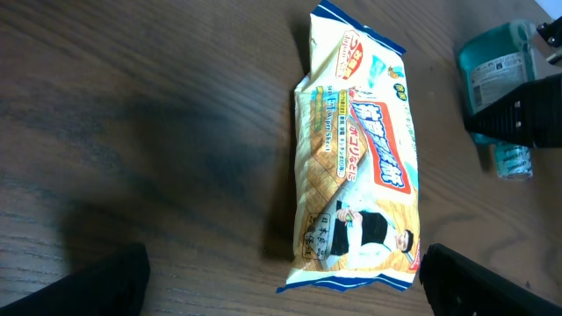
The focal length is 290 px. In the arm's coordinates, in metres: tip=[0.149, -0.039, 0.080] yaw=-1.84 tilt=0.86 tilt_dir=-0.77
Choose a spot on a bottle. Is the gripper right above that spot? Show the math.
Bottle: pixel (496, 61)
Where the gripper would land: (206, 248)
Error right in the picture ≈ 0.303 m
Error up in the picture ≈ 0.206 m
Picture right, in the arm's axes = (cos(yaw), sin(yaw)) = (cos(-1.84), sin(-1.84)) = (-0.266, -0.964)
Picture up, in the arm's axes = (-sin(yaw), cos(yaw)) = (0.964, -0.266)
Move = error right × picture right + error up × picture up = 0.303 × (-0.266, -0.964) + 0.206 × (0.964, -0.266) = (0.118, -0.347) m
New position = tip + move = (0.149, -0.039) + (0.118, -0.347) = (0.267, -0.386) m
Length of the move = √(0.118² + (-0.347)²) = 0.367 m
Lined up (within 0.02 m)? 0.367 ≥ 0.02, so no
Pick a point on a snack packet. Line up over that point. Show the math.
Snack packet: pixel (356, 238)
Where the gripper would land: (206, 248)
Error right in the picture ≈ 0.075 m
Error up in the picture ≈ 0.007 m
Picture right, in the arm's axes = (cos(yaw), sin(yaw)) = (cos(-1.84), sin(-1.84)) = (-0.266, -0.964)
Picture up, in the arm's axes = (-sin(yaw), cos(yaw)) = (0.964, -0.266)
Move = error right × picture right + error up × picture up = 0.075 × (-0.266, -0.964) + 0.007 × (0.964, -0.266) = (-0.013, -0.074) m
New position = tip + move = (0.149, -0.039) + (-0.013, -0.074) = (0.136, -0.113) m
Length of the move = √((-0.013)² + (-0.074)²) = 0.075 m
Lined up before the move (within 0.02 m)? 0.075 ≥ 0.02, so no
